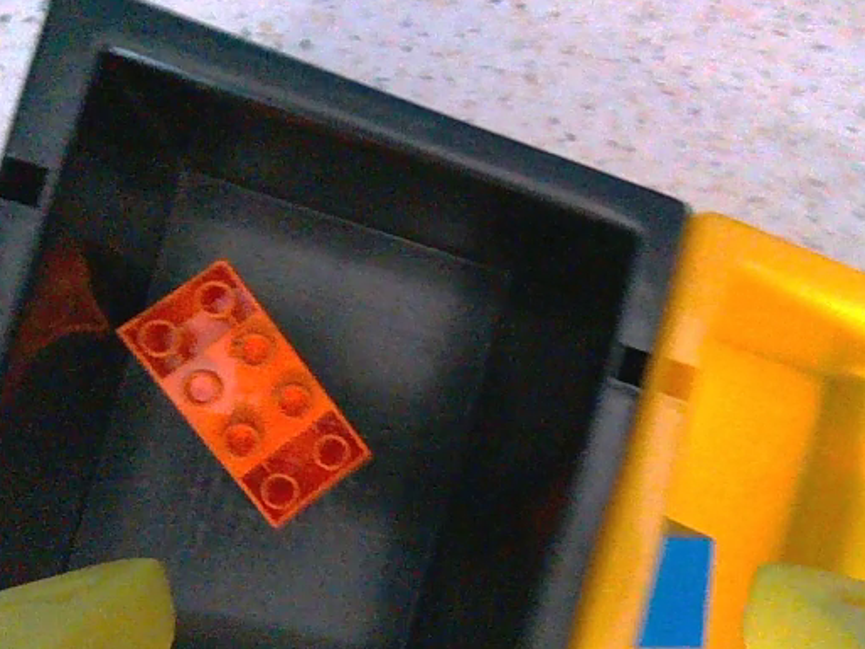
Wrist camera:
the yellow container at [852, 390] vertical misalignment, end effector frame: down 35 mm
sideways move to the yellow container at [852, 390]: right 130 mm
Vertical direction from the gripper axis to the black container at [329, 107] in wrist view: up
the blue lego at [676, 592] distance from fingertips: 111 mm
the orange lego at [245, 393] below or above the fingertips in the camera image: above
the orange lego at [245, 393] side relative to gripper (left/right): left
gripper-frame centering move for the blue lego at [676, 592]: right 61 mm and down 67 mm
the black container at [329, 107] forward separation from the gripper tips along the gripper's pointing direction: 54 mm
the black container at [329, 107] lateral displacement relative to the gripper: left 23 mm
